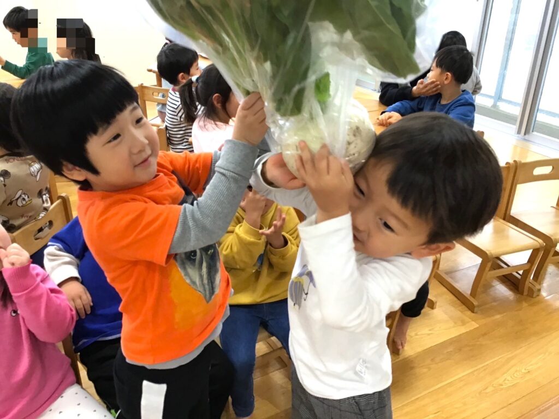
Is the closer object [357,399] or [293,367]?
[357,399]

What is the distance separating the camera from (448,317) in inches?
78.0

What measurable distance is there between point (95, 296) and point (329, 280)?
80 cm

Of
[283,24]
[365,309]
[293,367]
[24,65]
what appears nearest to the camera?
[283,24]

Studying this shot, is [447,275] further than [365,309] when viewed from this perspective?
Yes

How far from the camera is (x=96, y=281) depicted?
1.19 m

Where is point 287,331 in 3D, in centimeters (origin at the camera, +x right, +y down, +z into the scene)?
(3, 38, 137)

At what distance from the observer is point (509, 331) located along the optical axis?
190 centimetres

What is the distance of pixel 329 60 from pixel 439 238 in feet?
1.14

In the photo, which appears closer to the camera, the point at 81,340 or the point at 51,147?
the point at 51,147

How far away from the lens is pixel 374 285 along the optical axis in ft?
2.43

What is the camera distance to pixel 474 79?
9.63ft

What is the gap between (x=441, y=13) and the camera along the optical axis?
1.76 feet

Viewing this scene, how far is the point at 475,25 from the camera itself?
14.3ft

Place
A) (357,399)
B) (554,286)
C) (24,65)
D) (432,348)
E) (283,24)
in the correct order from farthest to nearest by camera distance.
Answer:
1. (24,65)
2. (554,286)
3. (432,348)
4. (357,399)
5. (283,24)

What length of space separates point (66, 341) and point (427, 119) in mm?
1003

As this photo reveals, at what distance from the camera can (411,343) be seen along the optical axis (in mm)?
1830

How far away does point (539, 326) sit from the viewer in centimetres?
193

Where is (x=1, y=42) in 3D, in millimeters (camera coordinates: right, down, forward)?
(-2895, -1742, 4602)

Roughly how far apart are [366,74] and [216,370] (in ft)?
2.97

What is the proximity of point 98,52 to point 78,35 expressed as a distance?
315 centimetres

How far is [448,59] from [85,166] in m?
2.12

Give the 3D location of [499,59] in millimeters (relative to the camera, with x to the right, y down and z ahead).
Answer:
(2219, -1510, 4453)
